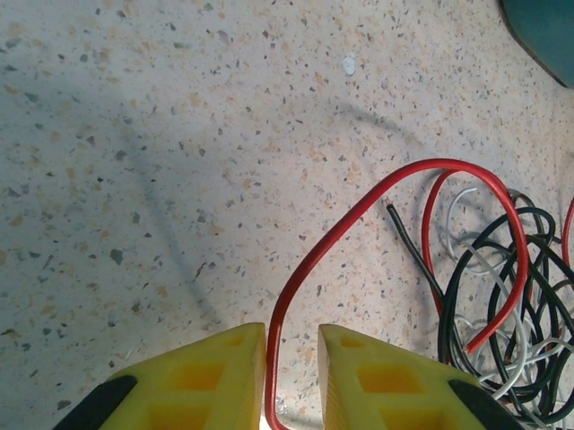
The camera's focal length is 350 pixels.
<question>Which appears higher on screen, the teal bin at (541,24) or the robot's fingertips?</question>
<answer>the teal bin at (541,24)</answer>
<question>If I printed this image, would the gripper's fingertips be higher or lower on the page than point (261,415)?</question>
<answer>higher</answer>
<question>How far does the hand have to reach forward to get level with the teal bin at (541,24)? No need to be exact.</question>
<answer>168 mm</answer>
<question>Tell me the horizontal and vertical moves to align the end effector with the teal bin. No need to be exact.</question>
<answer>145 mm right / 80 mm up</answer>
